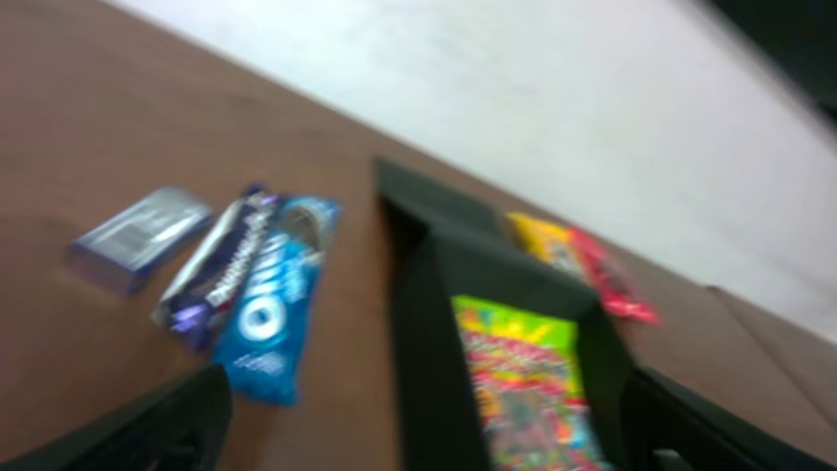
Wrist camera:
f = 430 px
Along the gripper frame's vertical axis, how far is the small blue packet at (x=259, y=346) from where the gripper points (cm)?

down by 8.3

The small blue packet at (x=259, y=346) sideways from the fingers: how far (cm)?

left by 8.8

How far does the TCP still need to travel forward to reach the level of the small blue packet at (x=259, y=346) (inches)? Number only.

4.4

